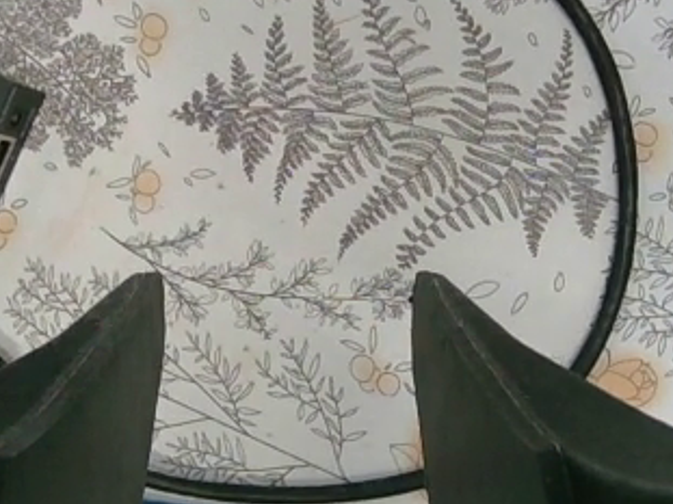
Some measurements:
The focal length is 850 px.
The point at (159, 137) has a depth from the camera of 12.5 in.
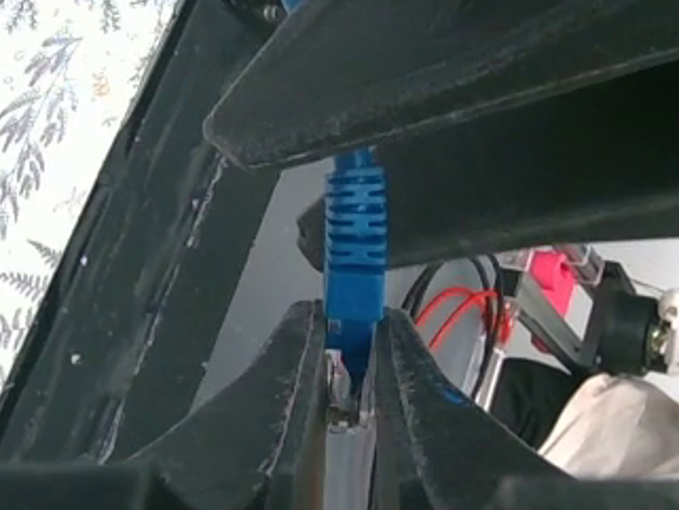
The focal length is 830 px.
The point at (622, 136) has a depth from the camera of 5.0 in.
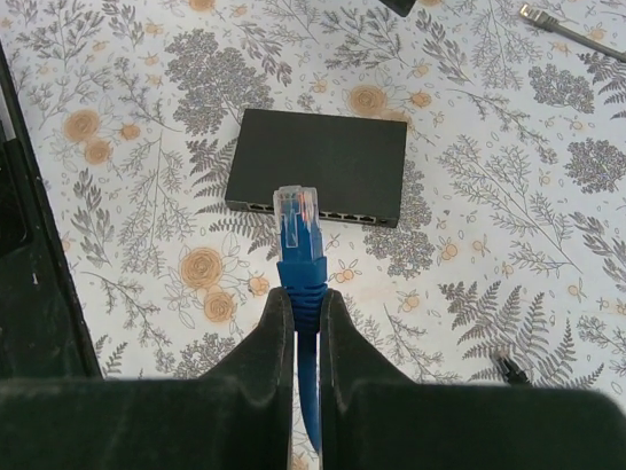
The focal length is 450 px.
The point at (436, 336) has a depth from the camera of 15.0 in.
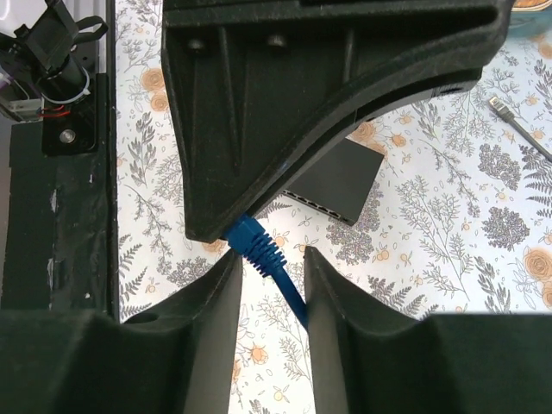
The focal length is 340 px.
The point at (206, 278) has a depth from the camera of 4.1 in.
